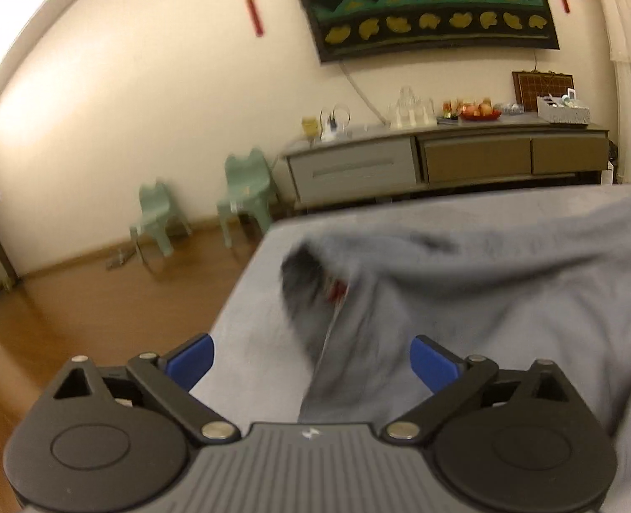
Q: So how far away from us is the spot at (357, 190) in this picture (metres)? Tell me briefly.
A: From the viewpoint of this photo, the spot at (357, 190) is 1.51 m away.
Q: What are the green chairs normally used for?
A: Sitting on.
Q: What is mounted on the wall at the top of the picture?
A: It is a dark, flat rectangular panel that looks like a TV screen.
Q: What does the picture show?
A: A gripper faces a grey cloth spread on a pale surface, in a room with small green chairs and a long low cabinet by the wall.
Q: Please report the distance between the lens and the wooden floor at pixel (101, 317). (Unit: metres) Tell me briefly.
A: The estimated depth of the wooden floor at pixel (101, 317) from the camera is 1.47 m.
